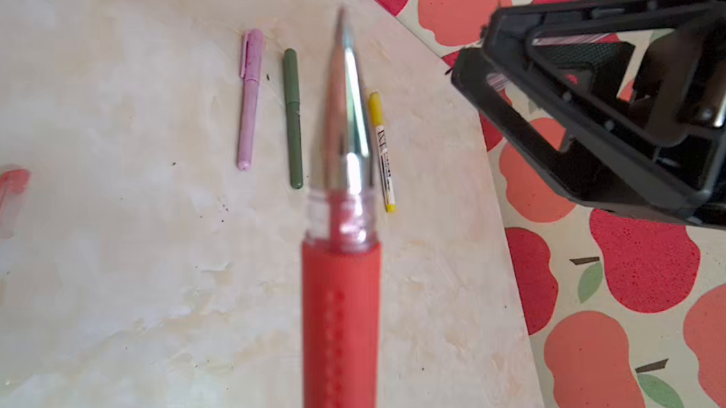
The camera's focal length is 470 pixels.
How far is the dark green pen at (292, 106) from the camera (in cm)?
46.3
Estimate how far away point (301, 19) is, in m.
0.515
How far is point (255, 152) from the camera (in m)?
0.400
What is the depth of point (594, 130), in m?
0.150
